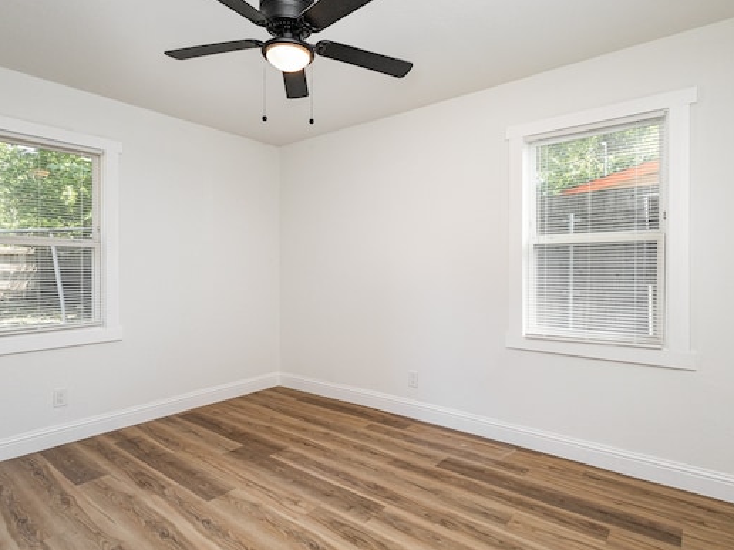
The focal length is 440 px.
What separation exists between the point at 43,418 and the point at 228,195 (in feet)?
7.91

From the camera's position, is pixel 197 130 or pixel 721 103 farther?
pixel 197 130

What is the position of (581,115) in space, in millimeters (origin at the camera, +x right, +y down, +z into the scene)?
(1413, -1053, 2901)

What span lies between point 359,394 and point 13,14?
11.9ft

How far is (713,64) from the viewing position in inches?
97.6

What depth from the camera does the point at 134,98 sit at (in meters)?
3.48

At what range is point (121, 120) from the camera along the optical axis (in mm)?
3561

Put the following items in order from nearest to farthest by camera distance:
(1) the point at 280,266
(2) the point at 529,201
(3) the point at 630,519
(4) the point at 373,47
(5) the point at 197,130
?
(3) the point at 630,519 → (4) the point at 373,47 → (2) the point at 529,201 → (5) the point at 197,130 → (1) the point at 280,266

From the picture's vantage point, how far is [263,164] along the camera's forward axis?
4.70 metres

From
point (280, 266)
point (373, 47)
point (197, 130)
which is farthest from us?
point (280, 266)

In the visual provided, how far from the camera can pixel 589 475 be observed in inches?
108

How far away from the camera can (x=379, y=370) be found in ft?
13.2

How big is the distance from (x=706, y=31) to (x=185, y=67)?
318 cm

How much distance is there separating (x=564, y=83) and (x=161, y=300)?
3622 millimetres

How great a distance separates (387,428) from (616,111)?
278 centimetres

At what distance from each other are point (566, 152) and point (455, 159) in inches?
32.1

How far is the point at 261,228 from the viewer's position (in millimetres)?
4695

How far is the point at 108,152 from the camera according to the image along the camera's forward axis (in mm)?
3472

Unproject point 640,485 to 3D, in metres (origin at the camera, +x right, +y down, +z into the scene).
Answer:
(1.63, 1.25, 2.62)

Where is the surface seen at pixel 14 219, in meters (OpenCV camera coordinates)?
(-2.48, -0.39, 3.04)

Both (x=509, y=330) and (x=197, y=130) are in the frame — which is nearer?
(x=509, y=330)

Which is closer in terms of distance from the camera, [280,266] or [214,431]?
[214,431]

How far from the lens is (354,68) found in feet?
9.65
